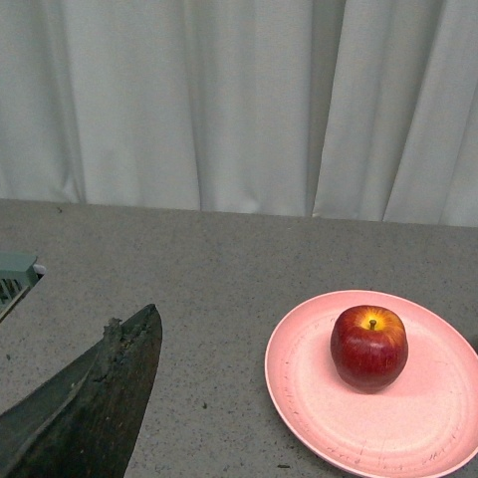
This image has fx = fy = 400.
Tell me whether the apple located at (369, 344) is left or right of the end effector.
right
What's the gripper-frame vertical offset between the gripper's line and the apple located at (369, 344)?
down by 19.5 cm
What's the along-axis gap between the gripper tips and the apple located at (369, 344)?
19.3 cm
